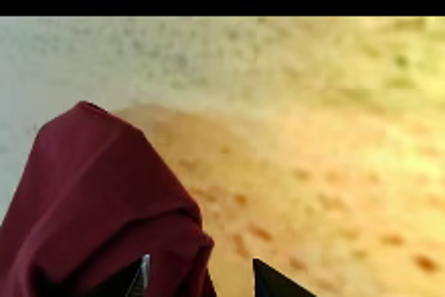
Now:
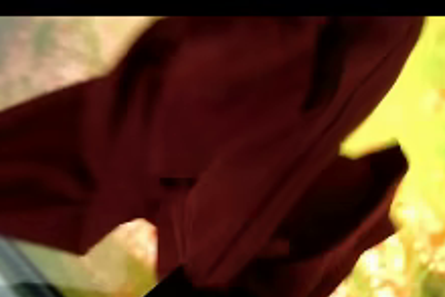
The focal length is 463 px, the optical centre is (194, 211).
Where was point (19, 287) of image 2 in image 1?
out of view
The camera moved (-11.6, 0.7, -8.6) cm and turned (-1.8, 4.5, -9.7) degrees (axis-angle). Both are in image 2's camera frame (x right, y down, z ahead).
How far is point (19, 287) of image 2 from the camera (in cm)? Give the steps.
Same point in image 1: out of view, so can't triangulate
Depth by eye ≈ 60.2 cm
